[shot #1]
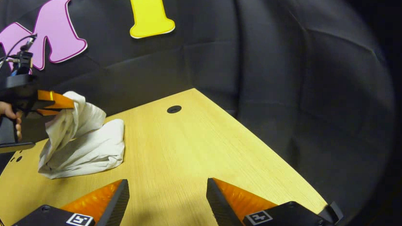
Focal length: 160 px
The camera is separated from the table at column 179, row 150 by 14.8 in.
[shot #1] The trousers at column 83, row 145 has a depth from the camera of 13.1 in.
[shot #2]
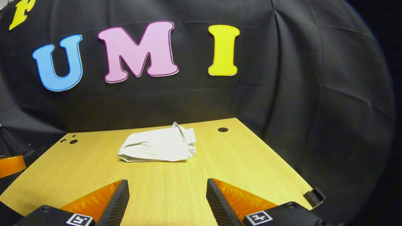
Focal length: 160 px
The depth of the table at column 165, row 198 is 14.9 in.
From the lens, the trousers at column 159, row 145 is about 22.6 in away.
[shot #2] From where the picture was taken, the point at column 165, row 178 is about 18.4 in away.
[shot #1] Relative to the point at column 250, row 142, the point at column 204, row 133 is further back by 2.4 in.
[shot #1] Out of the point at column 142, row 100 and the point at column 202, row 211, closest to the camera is the point at column 202, row 211.
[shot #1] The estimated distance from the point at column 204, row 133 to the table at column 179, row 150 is 3.5 in.
